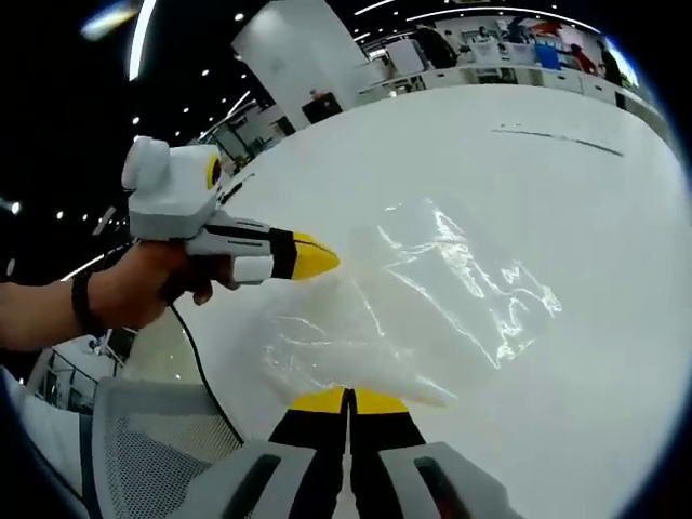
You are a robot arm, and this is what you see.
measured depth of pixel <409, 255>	9 inches.
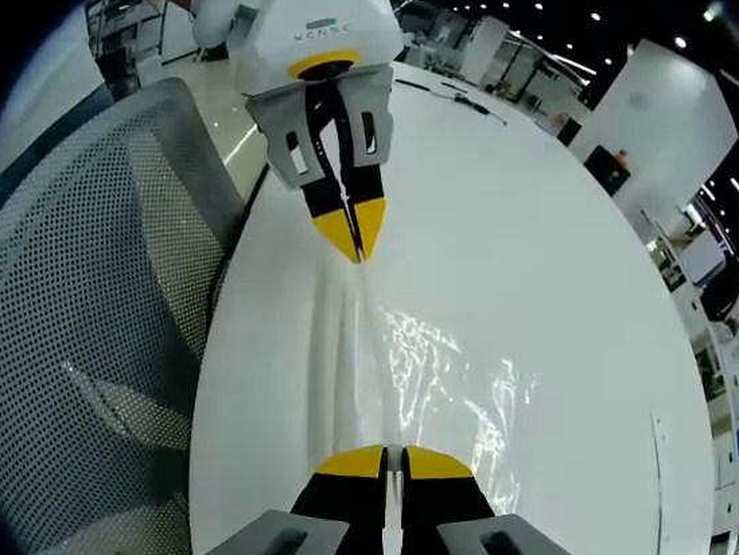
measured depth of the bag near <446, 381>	8 inches.
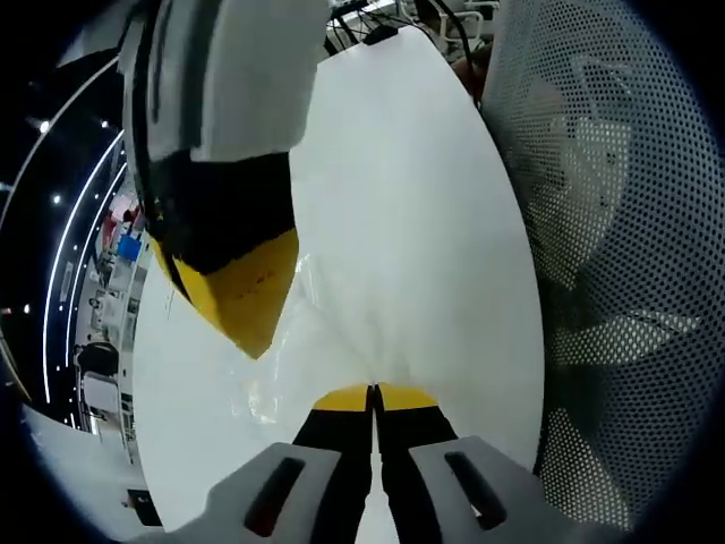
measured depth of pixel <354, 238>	8 inches.
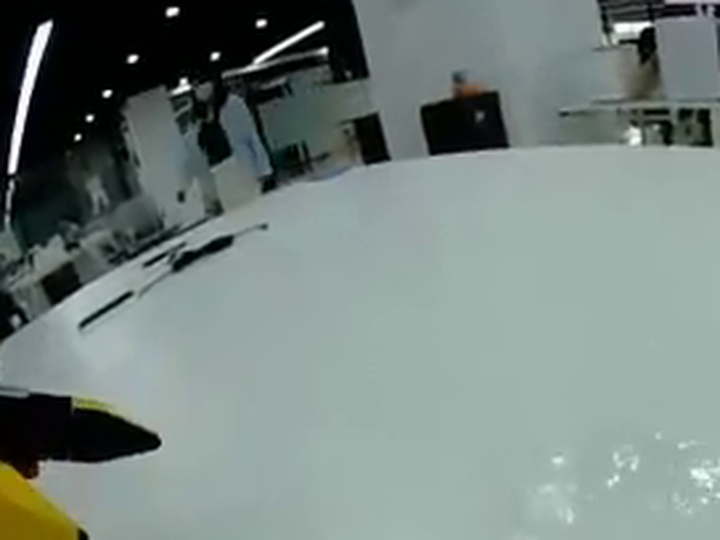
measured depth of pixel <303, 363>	17 inches.
